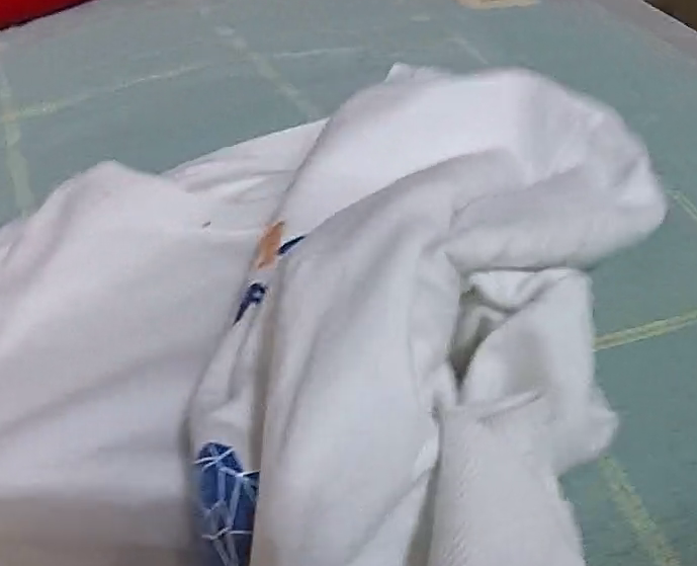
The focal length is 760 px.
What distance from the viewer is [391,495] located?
0.166 metres

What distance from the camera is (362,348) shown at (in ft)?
0.612

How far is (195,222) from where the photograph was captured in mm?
316

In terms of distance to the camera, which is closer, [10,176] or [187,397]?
[187,397]

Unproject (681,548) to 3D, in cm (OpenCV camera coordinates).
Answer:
(10.8, 8.4, 21.7)

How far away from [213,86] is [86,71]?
0.313 feet

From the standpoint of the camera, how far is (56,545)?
0.662 feet

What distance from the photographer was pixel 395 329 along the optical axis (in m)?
0.192

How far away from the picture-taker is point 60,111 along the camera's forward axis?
1.383 feet

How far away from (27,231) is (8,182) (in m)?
0.075

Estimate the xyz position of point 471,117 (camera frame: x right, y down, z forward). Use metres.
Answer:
(0.049, -0.068, 0.302)

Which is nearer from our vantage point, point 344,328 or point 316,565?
point 316,565

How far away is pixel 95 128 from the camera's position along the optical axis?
40.6 cm

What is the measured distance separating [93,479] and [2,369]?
65mm

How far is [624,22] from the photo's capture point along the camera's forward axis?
0.613m

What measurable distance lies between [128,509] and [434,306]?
10.8cm

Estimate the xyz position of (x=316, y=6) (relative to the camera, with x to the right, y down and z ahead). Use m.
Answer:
(-0.028, -0.215, 0.560)

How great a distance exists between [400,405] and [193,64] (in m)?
0.356

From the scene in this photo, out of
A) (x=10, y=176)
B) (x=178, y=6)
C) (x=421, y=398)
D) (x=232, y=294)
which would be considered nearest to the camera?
(x=421, y=398)

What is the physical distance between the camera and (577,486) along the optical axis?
0.763 feet

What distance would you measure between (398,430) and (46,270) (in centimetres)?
17.9

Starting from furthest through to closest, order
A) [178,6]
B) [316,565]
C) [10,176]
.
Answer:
[178,6] → [10,176] → [316,565]

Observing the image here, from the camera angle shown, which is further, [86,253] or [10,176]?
[10,176]
